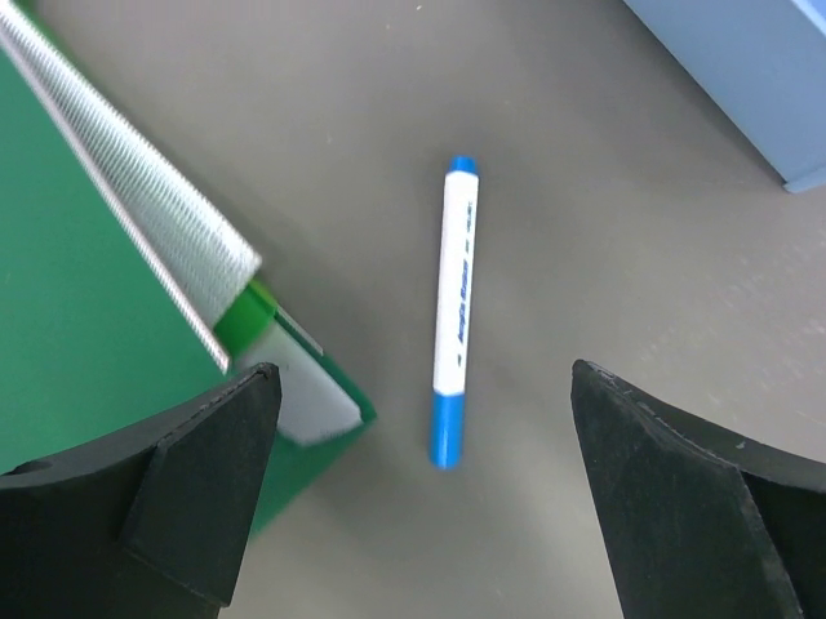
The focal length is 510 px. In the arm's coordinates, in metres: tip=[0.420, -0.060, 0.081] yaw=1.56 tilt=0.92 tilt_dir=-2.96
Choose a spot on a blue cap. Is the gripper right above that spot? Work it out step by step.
Blue cap: pixel (448, 406)
Going straight down, the gripper lands at: (455, 361)
Offset right in the picture ≈ -0.003 m
Offset up in the picture ≈ -0.018 m
Picture right, in the arm's axes = (cos(yaw), sin(yaw)) = (cos(1.56), sin(1.56)) = (0.011, 1.000)
Picture up, in the arm's axes = (-sin(yaw), cos(yaw)) = (-1.000, 0.011)
Move = offset right × picture right + offset up × picture up = -0.003 × (0.011, 1.000) + (-0.018) × (-1.000, 0.011) = (0.018, -0.003) m
Goal = tip + move = (0.420, -0.060) + (0.018, -0.003) = (0.438, -0.063) m
Length of the move = √(0.018² + (-0.003)²) = 0.018 m
Lined up (within 0.02 m)? 0.018 < 0.02, so yes
